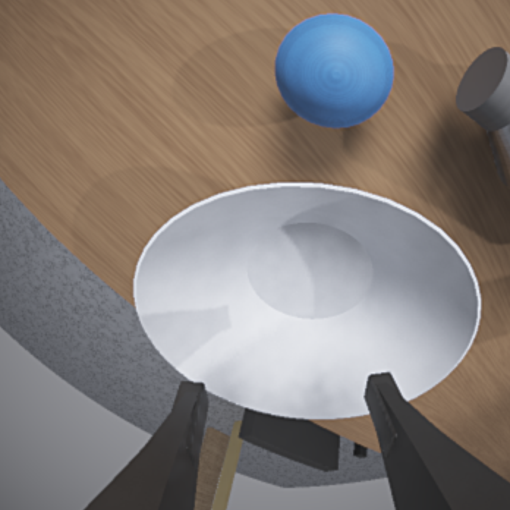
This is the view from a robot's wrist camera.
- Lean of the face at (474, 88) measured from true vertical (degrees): 0 deg
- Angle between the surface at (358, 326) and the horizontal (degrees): 48 deg
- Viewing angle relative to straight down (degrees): 39 deg
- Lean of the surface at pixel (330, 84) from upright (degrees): 81 deg
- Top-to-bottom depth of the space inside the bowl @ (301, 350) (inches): 2 in
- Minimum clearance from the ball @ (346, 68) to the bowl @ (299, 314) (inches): 1 in
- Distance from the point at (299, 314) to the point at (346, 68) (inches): 6 in
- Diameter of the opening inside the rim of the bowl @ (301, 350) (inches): 6 in
